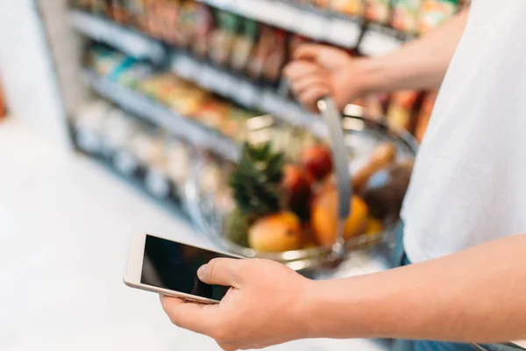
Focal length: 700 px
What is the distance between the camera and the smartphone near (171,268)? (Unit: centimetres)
77.4 centimetres from the camera.
